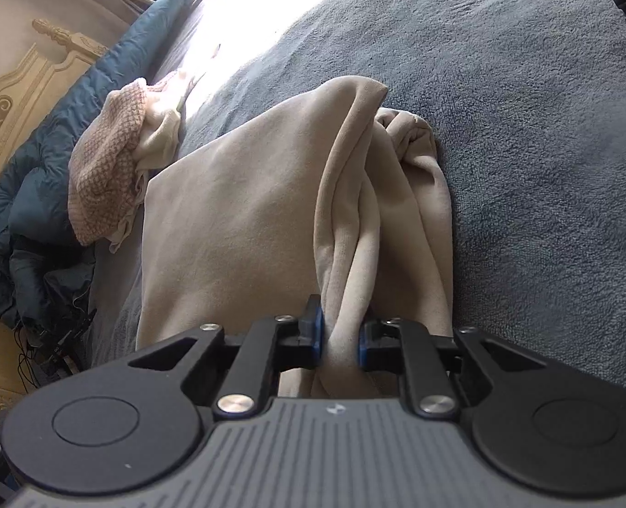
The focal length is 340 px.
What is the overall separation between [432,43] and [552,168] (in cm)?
13.6

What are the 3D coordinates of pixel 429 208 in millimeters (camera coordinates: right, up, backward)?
(59, 22, -164)

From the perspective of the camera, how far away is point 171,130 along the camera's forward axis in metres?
0.53

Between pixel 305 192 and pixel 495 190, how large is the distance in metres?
0.09

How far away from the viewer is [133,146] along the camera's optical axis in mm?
581

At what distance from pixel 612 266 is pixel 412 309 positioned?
0.09m

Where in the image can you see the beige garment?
[239,216]

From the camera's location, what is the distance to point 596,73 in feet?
0.37

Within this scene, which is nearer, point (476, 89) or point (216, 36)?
point (476, 89)

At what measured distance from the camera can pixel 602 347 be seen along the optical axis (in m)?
0.10

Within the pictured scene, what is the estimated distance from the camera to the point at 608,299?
102 mm

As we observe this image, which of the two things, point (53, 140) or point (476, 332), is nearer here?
point (476, 332)

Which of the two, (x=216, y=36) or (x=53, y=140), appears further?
(x=53, y=140)

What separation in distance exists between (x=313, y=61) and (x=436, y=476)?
34.6 centimetres

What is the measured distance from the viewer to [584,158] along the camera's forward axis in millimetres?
118

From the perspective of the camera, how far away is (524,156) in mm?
142

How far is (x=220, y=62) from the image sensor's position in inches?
20.08

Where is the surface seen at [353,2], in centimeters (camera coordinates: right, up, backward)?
(3.9, 26.5, -28.9)
